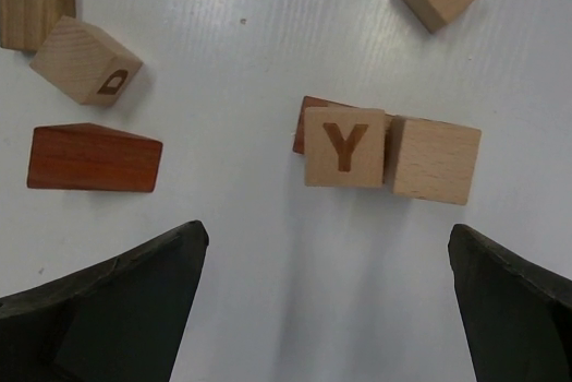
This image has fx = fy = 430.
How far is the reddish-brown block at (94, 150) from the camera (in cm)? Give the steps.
True size ≈ 3.2 cm
Edge pixels: (93, 189), (96, 125)
Size in the image = sqrt((96 - 93)^2 + (189 - 125)^2) = 64 px
Depth = focal length * true size / size in the image = 430 * 3.2 / 64 = 21.5 cm
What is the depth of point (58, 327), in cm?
7.4
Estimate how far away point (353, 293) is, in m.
0.251
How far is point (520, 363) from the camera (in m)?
0.090
